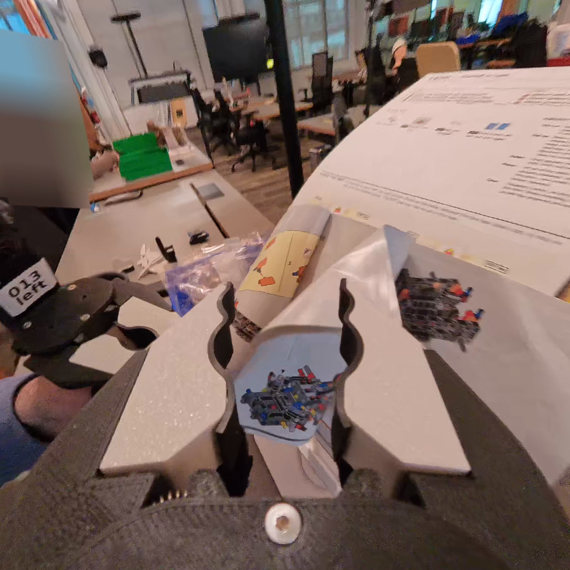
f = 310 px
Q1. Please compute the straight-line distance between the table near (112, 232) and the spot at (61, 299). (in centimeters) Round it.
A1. 123

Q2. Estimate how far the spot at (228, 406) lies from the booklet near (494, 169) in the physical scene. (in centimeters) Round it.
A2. 29

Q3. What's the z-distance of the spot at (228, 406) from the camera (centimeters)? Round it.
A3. 7

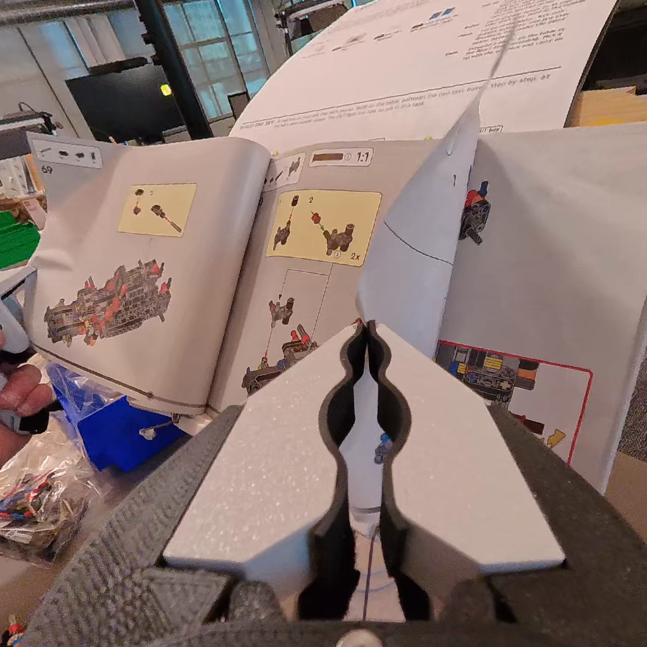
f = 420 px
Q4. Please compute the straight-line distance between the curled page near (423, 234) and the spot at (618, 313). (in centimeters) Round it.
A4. 8

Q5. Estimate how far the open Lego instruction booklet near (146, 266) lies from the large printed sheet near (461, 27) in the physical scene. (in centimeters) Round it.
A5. 27

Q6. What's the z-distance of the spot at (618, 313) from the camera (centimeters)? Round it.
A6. 16

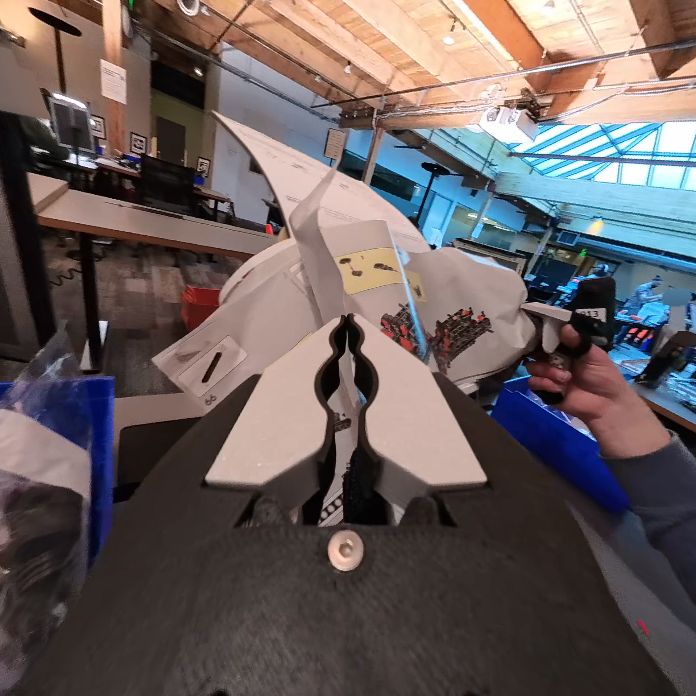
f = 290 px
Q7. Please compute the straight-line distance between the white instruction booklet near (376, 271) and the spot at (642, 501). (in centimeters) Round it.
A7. 44

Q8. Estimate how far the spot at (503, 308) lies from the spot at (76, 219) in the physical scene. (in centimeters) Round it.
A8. 153

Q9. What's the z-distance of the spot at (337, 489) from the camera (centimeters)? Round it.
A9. 24

